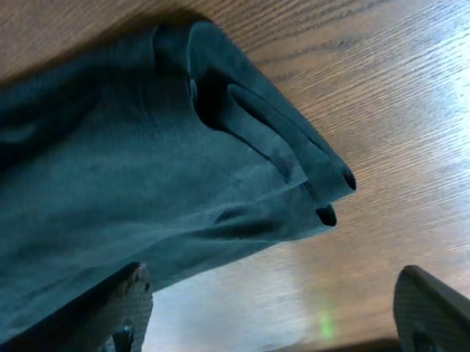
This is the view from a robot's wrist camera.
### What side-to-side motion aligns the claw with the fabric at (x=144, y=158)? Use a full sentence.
The arm's lateral step to align the jaws with the fabric at (x=144, y=158) is 65 millimeters left.

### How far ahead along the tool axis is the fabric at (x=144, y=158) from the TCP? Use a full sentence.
The along-axis distance from the fingertips to the fabric at (x=144, y=158) works out to 94 millimeters.

